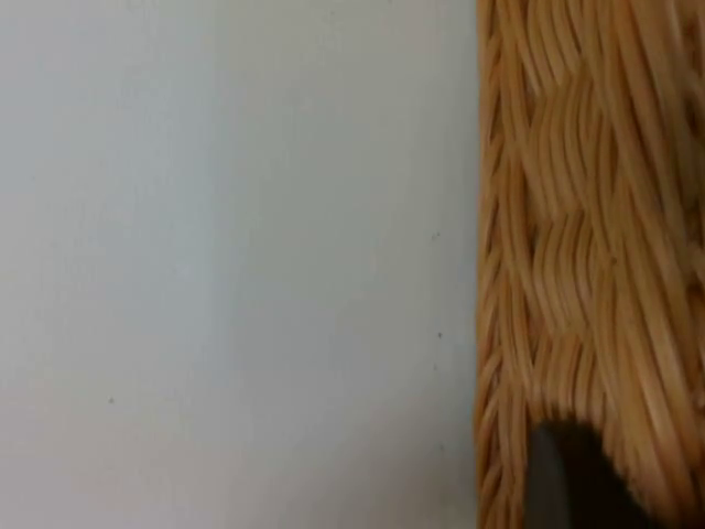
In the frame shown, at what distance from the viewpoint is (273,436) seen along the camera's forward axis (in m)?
0.143

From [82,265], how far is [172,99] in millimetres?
37

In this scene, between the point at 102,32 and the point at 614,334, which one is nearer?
the point at 614,334

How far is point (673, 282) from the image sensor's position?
92 mm

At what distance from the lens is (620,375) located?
0.314 feet

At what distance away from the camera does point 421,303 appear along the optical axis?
0.155 meters

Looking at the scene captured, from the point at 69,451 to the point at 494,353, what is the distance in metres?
0.083

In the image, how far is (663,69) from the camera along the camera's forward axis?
0.307 feet

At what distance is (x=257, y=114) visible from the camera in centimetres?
14.3

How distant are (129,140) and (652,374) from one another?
0.331 ft

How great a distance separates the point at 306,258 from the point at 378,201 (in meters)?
0.021

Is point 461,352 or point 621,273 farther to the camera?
point 461,352

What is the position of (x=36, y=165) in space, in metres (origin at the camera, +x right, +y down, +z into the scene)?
(-0.058, -0.020, 0.124)

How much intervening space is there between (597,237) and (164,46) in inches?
3.56

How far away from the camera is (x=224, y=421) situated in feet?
0.455

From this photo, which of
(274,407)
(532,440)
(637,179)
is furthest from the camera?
(274,407)

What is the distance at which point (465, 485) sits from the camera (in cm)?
16.0

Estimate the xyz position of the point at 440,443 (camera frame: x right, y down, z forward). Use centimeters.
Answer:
(1.9, 3.9, 15.7)

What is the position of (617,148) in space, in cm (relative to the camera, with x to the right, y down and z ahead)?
(3.8, -1.9, 10.0)

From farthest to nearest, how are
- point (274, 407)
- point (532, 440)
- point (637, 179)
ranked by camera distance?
point (274, 407), point (532, 440), point (637, 179)

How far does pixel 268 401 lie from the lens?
0.466 ft

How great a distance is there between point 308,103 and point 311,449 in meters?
0.075
